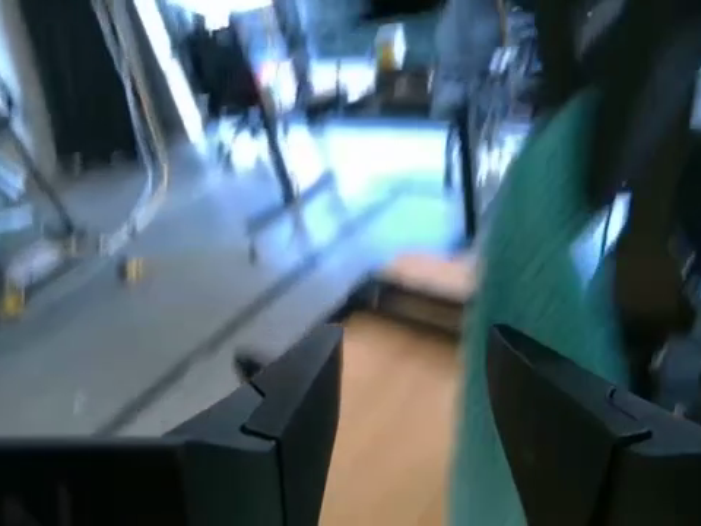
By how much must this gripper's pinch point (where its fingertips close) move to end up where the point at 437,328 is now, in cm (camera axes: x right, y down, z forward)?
(10.0, 6.6, 51.3)

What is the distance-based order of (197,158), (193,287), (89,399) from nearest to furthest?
(89,399)
(193,287)
(197,158)

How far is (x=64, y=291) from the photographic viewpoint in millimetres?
2959

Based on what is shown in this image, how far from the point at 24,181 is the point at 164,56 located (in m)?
1.82

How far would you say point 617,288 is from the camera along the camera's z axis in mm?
416

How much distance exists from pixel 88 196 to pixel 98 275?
1.69 m

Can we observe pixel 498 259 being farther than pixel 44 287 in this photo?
No

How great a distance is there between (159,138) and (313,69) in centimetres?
293.2

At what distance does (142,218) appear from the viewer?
3652 mm

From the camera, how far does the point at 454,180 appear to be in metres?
2.94

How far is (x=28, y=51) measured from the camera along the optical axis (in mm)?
4164

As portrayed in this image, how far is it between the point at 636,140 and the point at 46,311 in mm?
3276

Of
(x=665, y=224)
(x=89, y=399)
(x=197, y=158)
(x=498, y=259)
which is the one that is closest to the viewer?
(x=498, y=259)

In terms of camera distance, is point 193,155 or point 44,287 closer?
point 44,287

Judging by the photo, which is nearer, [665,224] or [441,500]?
[665,224]

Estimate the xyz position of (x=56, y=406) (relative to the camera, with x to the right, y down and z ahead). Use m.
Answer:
(-1.253, 0.614, 2.059)

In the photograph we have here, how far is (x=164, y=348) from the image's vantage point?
87.36 inches

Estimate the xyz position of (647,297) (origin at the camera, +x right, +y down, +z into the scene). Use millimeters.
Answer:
(265, 31, 405)

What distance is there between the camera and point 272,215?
317.4 centimetres

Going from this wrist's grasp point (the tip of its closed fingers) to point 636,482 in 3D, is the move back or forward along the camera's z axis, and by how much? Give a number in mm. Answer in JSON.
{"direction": "back", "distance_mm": 56}

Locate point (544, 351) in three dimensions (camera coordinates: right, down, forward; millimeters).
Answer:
(36, 17, 87)

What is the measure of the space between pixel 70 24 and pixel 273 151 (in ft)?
8.50

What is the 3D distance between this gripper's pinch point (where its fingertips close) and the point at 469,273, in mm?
627

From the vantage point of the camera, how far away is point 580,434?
64 mm

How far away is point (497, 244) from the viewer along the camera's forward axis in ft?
0.33

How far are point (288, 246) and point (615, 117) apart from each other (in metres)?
2.71

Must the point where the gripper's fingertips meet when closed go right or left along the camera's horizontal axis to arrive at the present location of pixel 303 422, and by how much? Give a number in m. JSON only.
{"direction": "left", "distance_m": 0.023}
